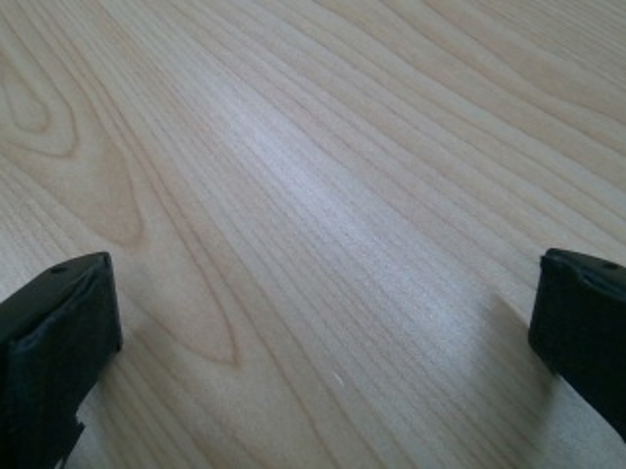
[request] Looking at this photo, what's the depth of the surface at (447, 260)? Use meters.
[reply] 0.107 meters.
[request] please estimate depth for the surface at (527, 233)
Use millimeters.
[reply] 112 millimeters.
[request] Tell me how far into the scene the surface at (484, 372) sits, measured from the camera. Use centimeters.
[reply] 9.6 centimeters.
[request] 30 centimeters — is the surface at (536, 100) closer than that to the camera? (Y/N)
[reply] Y.
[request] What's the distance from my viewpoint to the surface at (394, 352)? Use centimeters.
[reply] 9.6 centimeters.
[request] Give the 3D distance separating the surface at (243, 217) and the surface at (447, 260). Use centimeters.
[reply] 5.2 centimeters.
